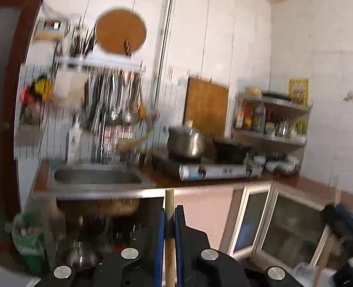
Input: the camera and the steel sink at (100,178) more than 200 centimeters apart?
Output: nope
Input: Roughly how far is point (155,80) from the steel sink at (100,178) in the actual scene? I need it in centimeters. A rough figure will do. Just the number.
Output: 82
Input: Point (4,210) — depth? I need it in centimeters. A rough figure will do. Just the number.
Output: 108
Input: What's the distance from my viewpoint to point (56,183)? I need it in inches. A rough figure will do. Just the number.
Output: 33
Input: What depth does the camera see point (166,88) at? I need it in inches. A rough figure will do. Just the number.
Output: 61
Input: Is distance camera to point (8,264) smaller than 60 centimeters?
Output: nope
